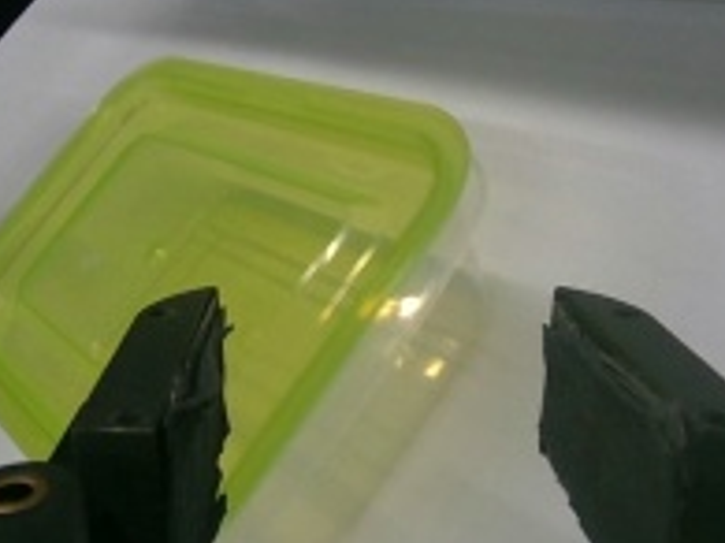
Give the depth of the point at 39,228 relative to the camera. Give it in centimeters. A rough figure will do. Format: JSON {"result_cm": 24}
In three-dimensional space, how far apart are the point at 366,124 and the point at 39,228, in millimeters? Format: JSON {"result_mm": 111}
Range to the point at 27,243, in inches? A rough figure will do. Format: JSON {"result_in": 9}
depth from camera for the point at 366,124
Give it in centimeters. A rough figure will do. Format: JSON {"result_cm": 19}
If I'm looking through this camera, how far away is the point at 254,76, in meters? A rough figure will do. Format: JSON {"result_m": 0.22}
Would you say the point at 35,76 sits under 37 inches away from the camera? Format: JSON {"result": true}
